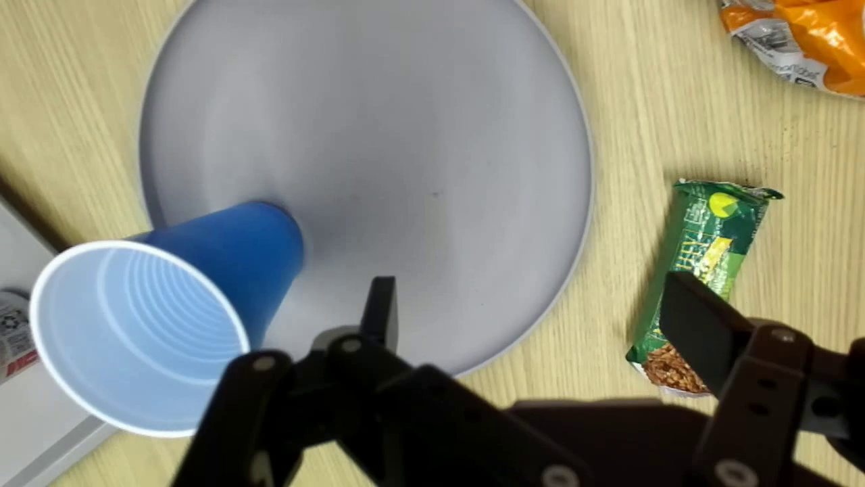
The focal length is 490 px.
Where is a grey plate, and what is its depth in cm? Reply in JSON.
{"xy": [419, 122], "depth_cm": 28.3}
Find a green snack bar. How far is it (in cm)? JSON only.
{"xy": [720, 230], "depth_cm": 26.6}
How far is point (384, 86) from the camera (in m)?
0.278
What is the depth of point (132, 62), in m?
0.290
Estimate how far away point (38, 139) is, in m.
0.310
